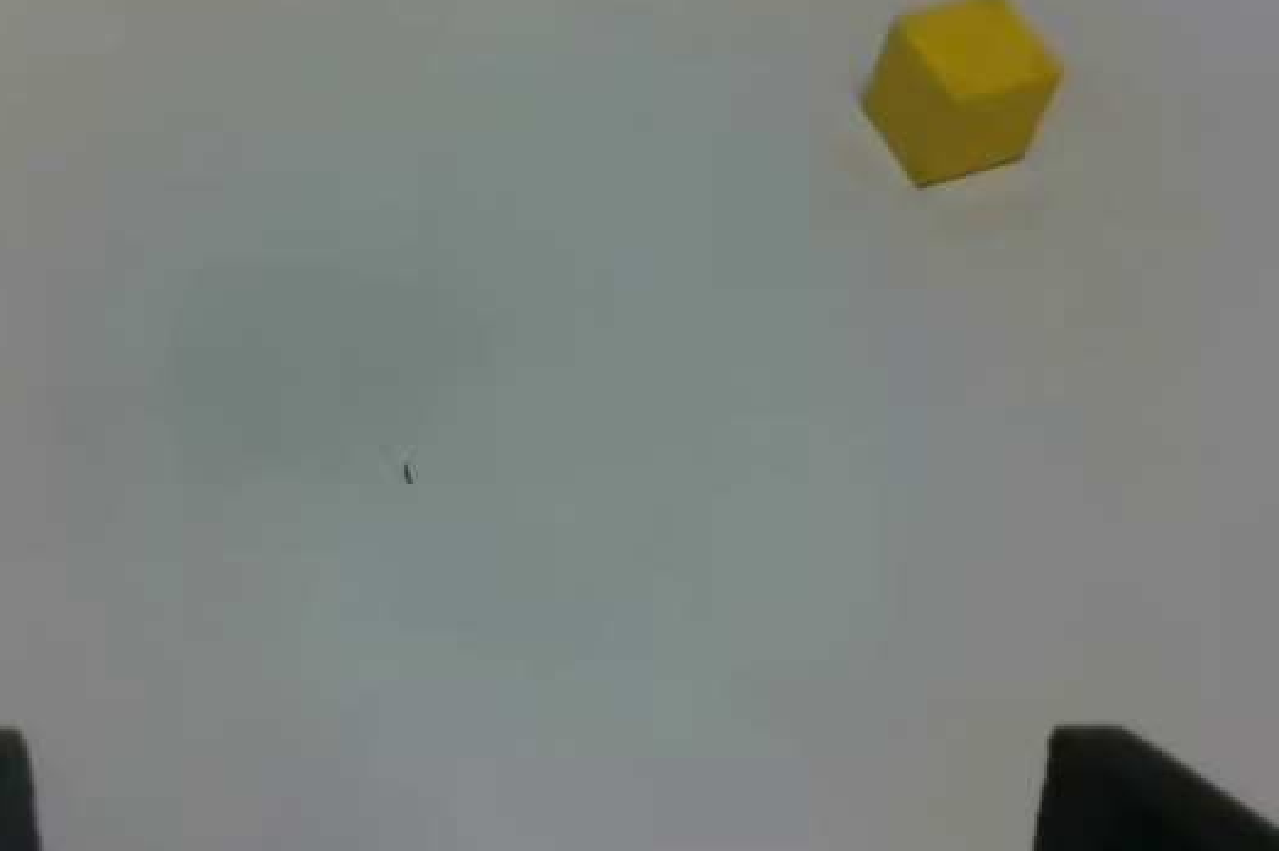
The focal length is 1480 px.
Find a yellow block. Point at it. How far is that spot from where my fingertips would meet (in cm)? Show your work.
Where the fingertips would meet: pixel (550, 776), depth: about 12.4 cm
Yellow block: pixel (962, 86), depth: about 44.8 cm
Ahead = object depth - fingertip depth = 44.8 - 12.4 = 32.4 cm
Right of the fingertips: about 13.2 cm
Down from the fingertips: about -12.9 cm
Total distance = sqrt(ahead^2 + right^2 + down^2) = sqrt(32.4^2 + 13.2^2 + (-12.9)^2) = 37.3 cm
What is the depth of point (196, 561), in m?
0.39
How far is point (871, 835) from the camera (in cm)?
35.8
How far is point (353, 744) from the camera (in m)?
0.37
